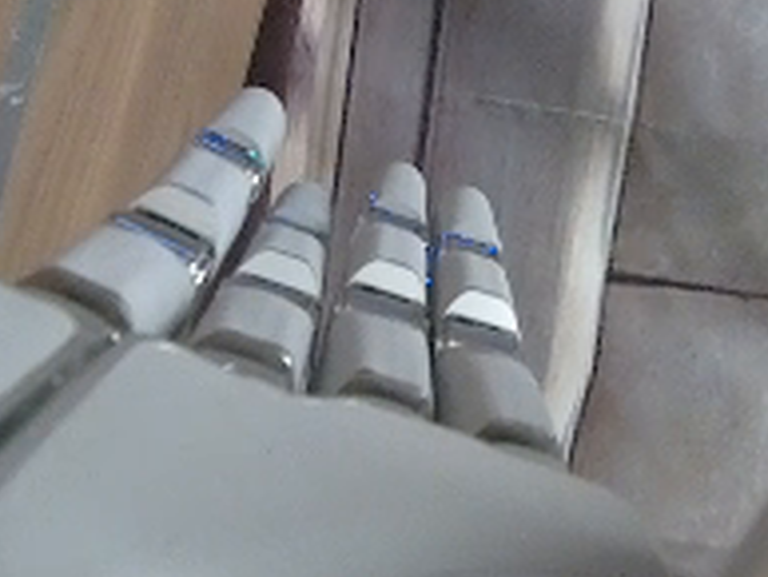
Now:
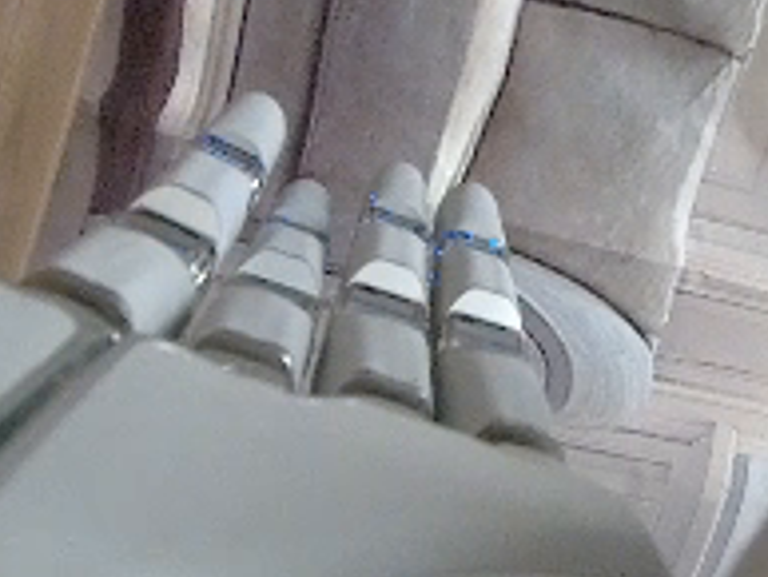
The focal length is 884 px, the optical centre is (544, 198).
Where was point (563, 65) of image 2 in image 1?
[653, 346]
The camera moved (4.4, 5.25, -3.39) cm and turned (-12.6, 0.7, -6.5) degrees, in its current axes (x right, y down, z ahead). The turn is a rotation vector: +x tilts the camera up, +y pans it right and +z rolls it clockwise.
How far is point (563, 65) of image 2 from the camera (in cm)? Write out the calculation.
Same point in image 1: (653, 346)
Lens distortion: small, but non-square pixels can throw off triangulation
Estimated depth ≈ 58.5 cm
